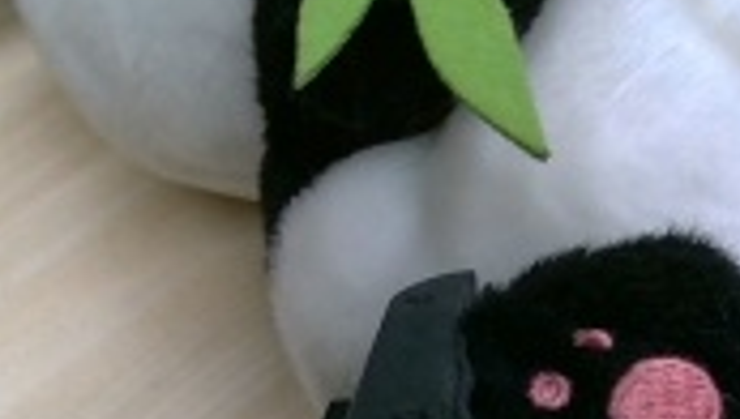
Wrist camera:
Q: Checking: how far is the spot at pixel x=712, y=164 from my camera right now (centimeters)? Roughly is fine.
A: It's roughly 11 cm from the lens.
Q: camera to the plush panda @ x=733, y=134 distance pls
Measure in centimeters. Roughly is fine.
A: About 11 cm.
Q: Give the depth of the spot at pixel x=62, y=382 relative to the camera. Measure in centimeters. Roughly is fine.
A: Approximately 19 cm.
